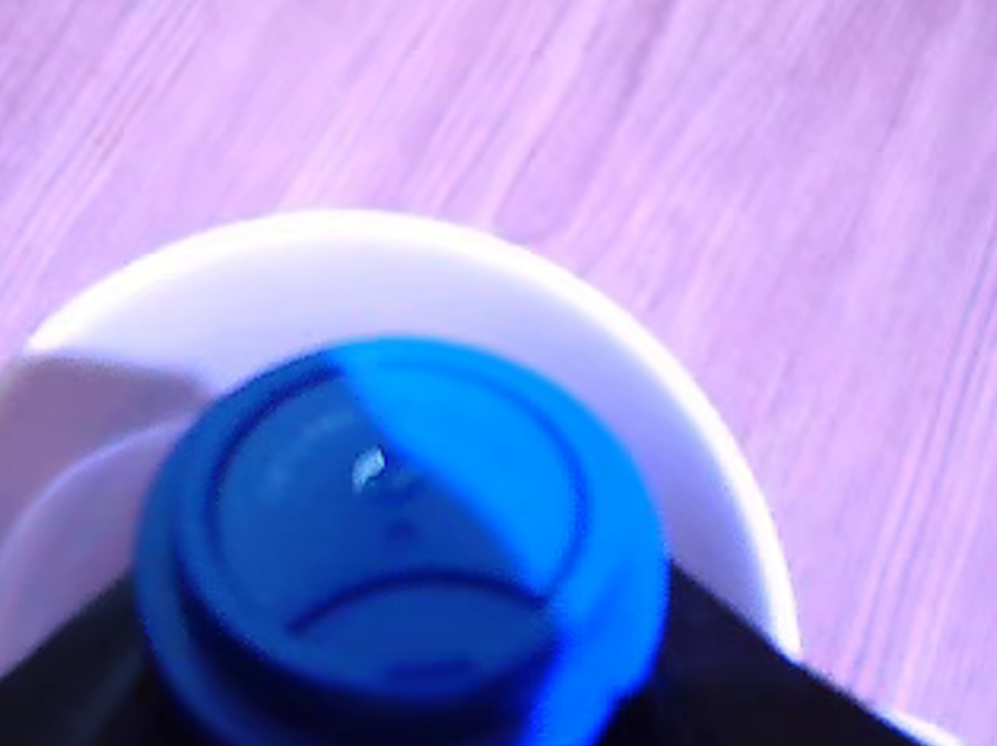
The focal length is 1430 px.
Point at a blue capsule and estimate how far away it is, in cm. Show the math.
Position in the image: (401, 538)
Edges: (221, 742), (630, 457)
Span in the image = √((630 − 221)² + (742 − 457)²) = 499 px
Actual span ≈ 3.0 cm
Distance = focal length × actual span ÷ span in the image = 1430 × 3.0 ÷ 499 = 8.6 cm
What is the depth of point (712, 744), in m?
0.08
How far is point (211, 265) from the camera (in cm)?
14.5
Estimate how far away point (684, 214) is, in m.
0.24
